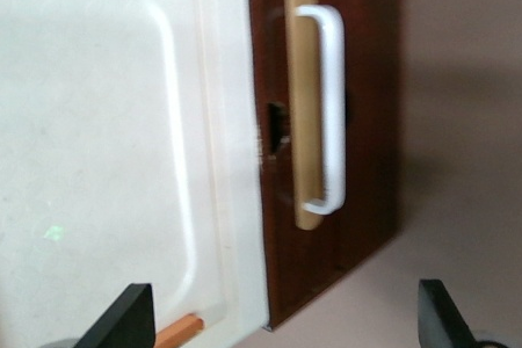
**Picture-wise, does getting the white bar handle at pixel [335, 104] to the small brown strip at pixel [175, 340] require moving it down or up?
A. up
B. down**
B

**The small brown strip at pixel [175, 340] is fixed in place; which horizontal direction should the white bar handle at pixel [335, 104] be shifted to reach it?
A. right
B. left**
B

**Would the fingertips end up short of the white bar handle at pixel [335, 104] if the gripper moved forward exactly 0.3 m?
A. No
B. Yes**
A

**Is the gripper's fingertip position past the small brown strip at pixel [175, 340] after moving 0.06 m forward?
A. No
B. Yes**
A

